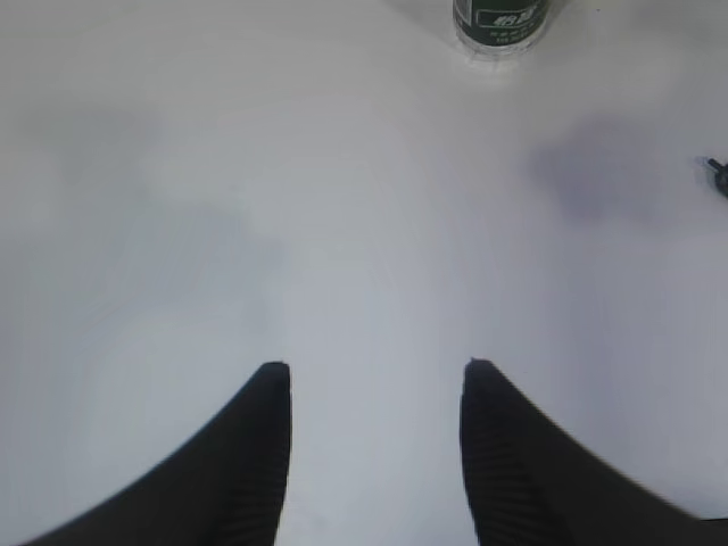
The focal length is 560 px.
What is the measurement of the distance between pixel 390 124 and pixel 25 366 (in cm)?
30.9

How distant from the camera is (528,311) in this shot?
35.1 cm

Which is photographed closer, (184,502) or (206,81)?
(184,502)

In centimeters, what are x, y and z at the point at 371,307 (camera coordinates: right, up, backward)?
(0.5, -3.5, -36.7)

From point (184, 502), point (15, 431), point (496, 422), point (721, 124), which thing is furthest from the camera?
point (15, 431)

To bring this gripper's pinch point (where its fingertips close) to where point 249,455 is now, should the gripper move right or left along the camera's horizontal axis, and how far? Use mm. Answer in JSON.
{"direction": "left", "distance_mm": 20}

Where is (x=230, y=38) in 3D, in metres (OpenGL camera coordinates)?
(-0.097, 0.157, -0.408)

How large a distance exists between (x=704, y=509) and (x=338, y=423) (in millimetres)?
218

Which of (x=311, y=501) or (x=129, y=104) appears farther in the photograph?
(x=129, y=104)

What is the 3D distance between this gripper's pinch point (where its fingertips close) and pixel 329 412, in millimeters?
254

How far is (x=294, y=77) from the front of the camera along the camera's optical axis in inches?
15.61

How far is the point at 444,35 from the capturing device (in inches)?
15.08

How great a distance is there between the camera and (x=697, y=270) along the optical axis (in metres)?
0.339

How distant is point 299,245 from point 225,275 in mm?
56

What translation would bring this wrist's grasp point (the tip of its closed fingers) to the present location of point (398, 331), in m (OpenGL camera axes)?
(0.020, -0.018, -0.242)

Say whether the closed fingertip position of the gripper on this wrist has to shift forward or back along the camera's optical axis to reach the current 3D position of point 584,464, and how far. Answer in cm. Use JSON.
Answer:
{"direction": "back", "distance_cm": 4.1}

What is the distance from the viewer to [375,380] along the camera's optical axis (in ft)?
1.184

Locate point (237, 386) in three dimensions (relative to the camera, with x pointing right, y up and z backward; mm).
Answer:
(-85, -88, -375)

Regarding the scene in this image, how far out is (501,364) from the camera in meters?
0.350

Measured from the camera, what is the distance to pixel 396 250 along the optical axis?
36.9 centimetres

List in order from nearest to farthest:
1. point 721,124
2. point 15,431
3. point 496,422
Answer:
point 496,422
point 721,124
point 15,431

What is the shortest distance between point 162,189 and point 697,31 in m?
0.370

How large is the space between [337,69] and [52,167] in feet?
0.728

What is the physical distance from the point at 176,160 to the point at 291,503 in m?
0.246

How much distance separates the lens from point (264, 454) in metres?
0.094

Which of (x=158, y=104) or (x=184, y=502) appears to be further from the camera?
(x=158, y=104)

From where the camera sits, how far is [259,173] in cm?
39.1
